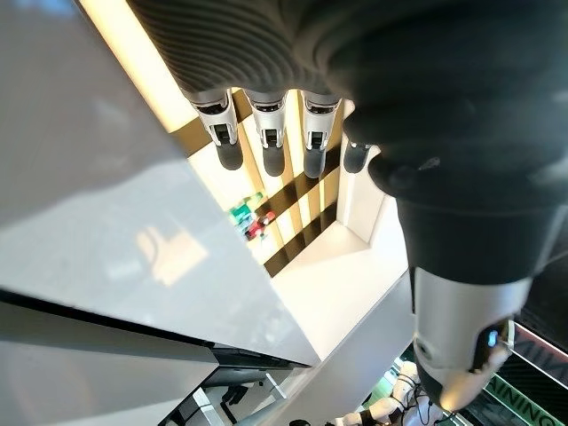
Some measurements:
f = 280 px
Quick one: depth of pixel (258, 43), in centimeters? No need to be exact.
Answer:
7 centimeters
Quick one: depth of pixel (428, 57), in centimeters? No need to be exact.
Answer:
5 centimeters
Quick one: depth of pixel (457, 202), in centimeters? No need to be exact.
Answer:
6 centimeters
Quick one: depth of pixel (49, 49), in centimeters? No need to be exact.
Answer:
8 centimeters
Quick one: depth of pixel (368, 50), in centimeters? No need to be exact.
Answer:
5 centimeters
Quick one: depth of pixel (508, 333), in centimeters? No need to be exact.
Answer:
8 centimeters
